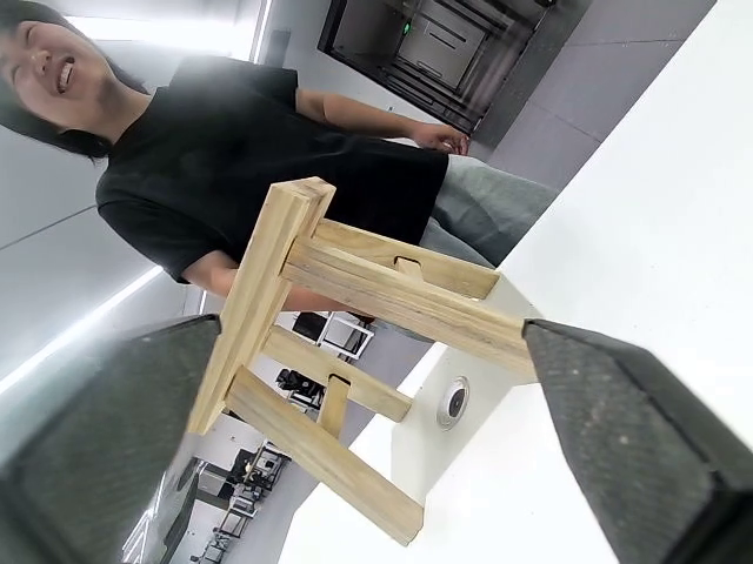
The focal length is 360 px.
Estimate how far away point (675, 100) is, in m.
0.261
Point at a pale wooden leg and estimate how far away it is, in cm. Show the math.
Position in the image: (310, 445)
Edge pixels: (232, 385), (418, 531)
Size in pixels = sqrt((418 - 232)^2 + (531 - 385)^2) = 236 px
Physical size ≈ 21.0 cm
Depth = focal length * physical size / size in pixels = 360 * 21.0 / 236 = 32.0 cm
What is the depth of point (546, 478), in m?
0.213
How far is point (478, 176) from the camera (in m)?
0.788
